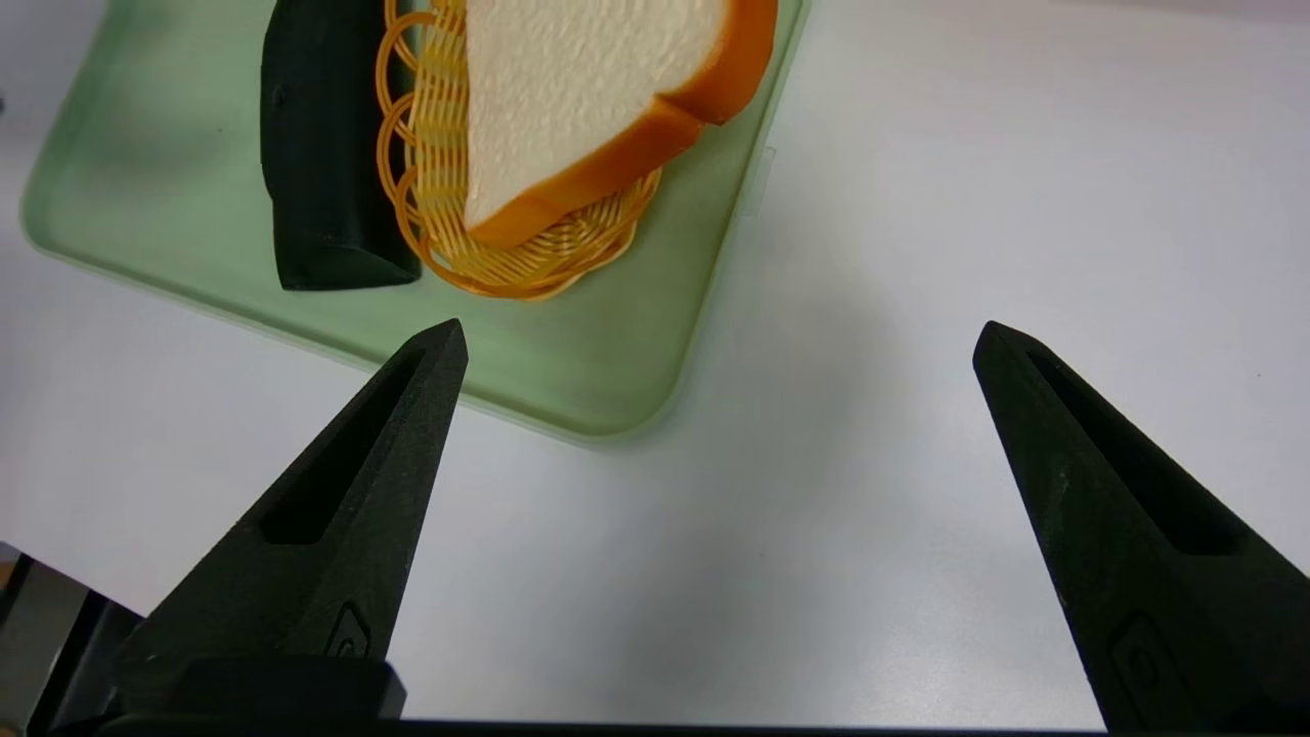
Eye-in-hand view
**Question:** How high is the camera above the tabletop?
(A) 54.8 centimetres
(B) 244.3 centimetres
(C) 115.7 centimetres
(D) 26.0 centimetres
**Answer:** D

